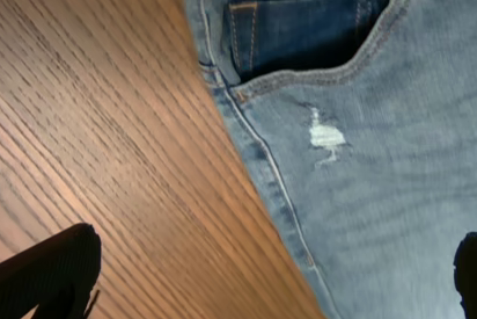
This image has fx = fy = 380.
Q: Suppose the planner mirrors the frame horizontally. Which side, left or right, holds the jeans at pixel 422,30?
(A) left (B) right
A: A
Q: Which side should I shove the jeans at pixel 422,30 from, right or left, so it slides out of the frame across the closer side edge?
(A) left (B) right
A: A
